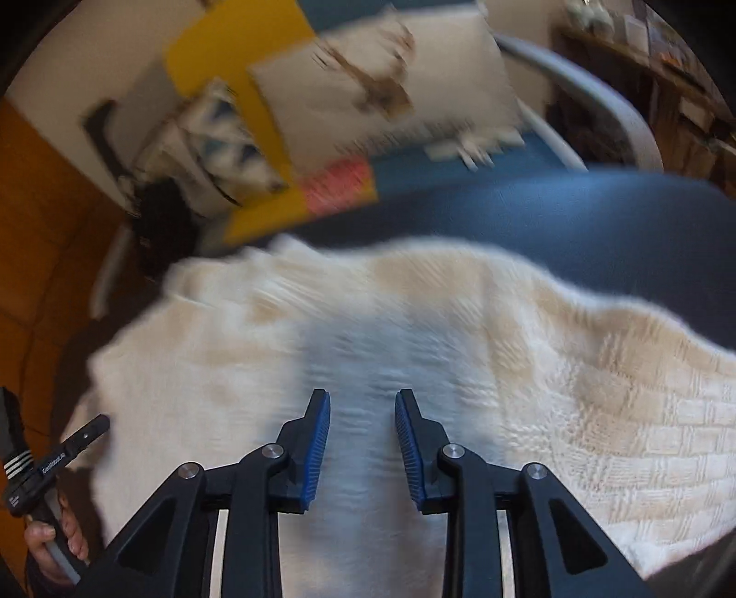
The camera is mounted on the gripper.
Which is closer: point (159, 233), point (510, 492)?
Point (510, 492)
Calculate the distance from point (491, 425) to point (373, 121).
Approx. 20 in
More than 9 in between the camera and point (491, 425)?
No
